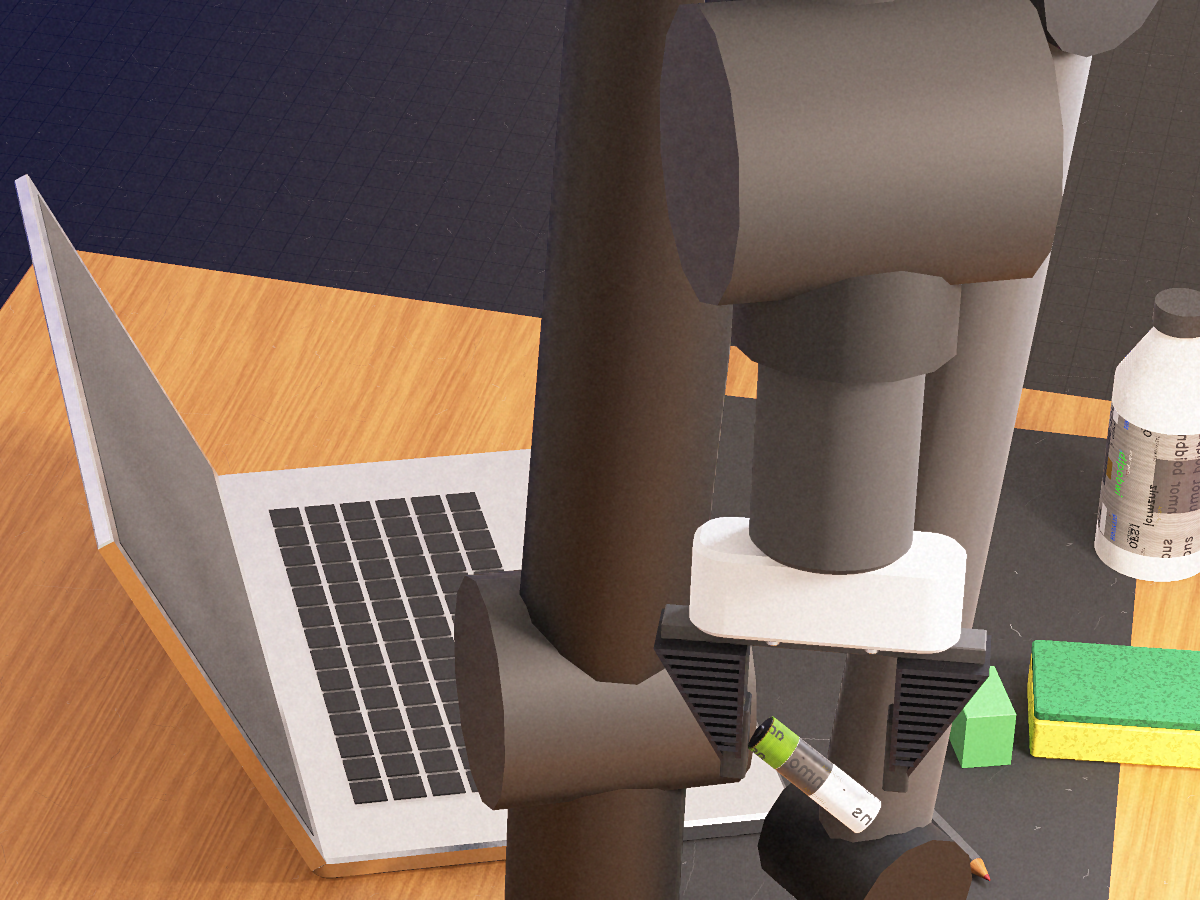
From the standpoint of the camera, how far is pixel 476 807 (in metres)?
2.025

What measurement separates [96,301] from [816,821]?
52.7 centimetres

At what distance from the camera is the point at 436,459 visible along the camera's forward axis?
2.291 m

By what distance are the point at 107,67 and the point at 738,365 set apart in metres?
2.162

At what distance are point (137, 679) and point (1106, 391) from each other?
1.985 metres

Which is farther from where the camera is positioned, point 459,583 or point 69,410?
point 459,583

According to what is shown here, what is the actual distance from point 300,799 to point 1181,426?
0.511 m

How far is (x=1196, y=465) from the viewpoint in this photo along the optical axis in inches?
86.75

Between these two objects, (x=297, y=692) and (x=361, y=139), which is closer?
(x=297, y=692)

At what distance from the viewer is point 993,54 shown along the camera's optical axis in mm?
1357

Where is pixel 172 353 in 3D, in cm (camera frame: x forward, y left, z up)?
(240.0, 24.2, 5.5)

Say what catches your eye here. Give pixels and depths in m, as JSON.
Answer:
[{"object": "block", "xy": [985, 727], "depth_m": 2.077}]

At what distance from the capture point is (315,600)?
2.168 meters

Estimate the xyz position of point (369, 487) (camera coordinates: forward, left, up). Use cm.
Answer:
(226.4, 12.3, -2.0)

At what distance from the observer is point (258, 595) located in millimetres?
2172

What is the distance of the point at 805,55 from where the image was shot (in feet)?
4.417

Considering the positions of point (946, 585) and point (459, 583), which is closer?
point (946, 585)

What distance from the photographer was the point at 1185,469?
2203 mm
